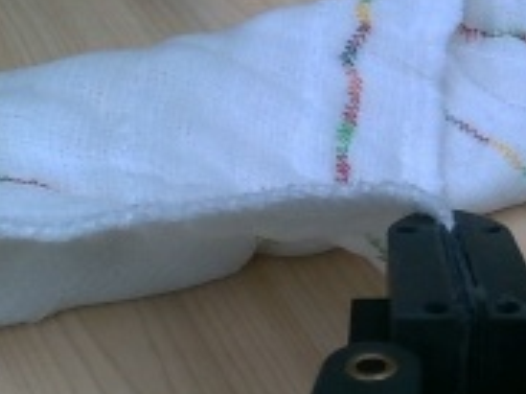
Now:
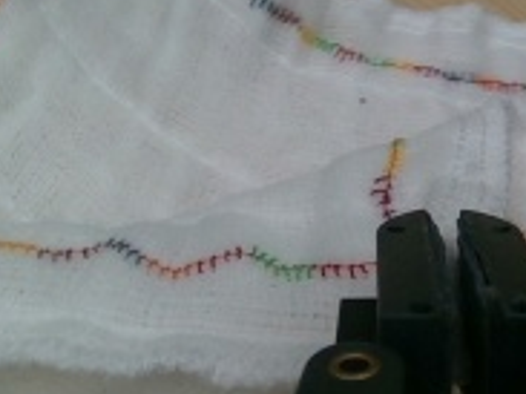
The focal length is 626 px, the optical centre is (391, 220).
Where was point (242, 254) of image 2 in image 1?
moved
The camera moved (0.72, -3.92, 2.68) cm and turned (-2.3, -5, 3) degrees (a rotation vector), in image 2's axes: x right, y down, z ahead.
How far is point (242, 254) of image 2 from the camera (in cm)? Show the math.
In image 1: it moved, so can't triangulate
Depth by eye ~ 13.2 cm
